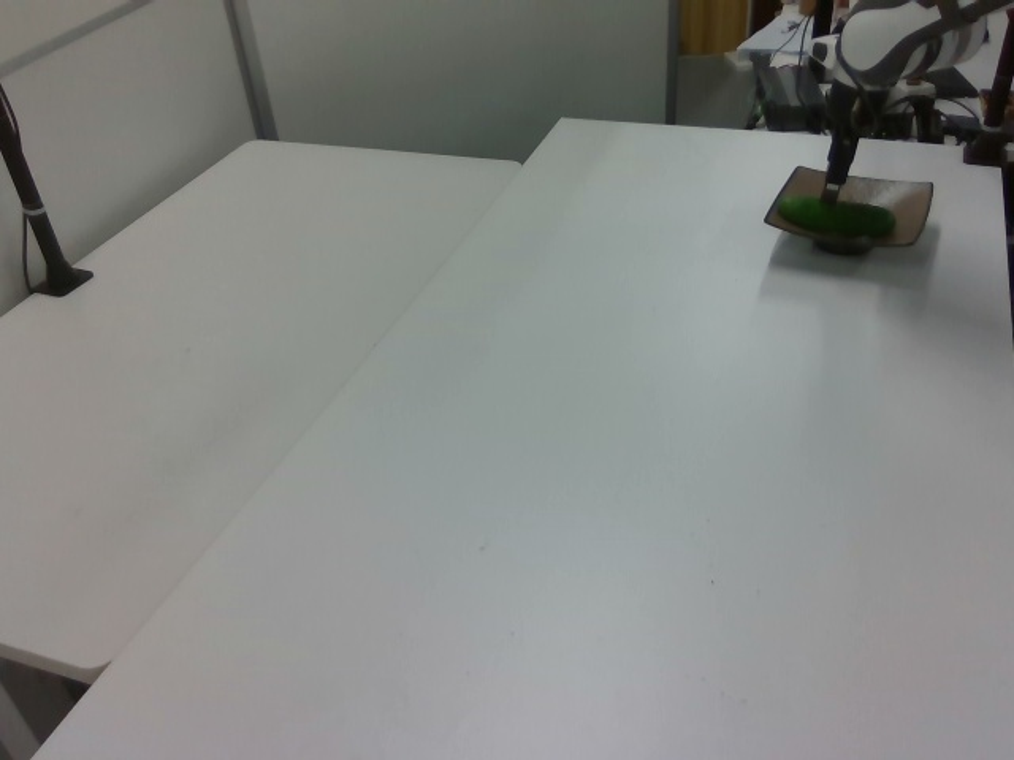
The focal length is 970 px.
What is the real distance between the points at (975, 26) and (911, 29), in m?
0.121
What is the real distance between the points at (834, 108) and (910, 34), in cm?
23.6
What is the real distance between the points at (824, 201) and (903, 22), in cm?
32.7
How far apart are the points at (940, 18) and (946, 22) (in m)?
0.009
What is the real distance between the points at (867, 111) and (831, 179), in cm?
9.8
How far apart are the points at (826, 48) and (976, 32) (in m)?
0.206
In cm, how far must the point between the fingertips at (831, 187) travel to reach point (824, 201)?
5.5
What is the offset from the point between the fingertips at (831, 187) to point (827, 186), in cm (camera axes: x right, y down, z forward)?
-2.2, 0.8, -5.2
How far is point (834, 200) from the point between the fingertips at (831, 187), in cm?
5.8
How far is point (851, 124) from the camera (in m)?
1.306
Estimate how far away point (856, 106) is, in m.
1.289
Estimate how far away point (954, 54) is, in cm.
114.7
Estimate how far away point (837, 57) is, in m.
1.277
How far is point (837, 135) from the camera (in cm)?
134.2
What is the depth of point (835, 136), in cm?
134.2
